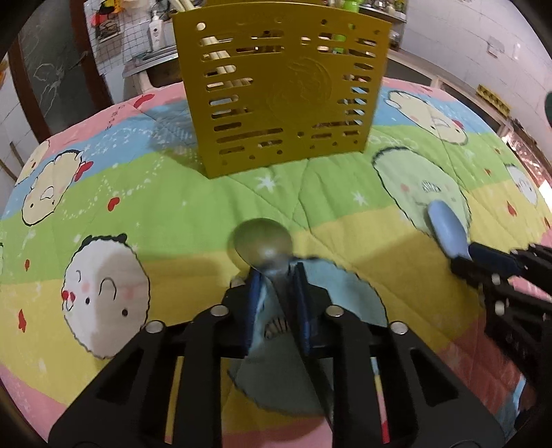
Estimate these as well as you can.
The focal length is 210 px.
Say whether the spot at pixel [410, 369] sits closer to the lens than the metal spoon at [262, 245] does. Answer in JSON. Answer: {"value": true}
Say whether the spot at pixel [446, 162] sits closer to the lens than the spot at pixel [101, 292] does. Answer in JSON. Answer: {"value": false}
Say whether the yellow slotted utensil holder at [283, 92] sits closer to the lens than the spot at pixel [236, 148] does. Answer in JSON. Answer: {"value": true}
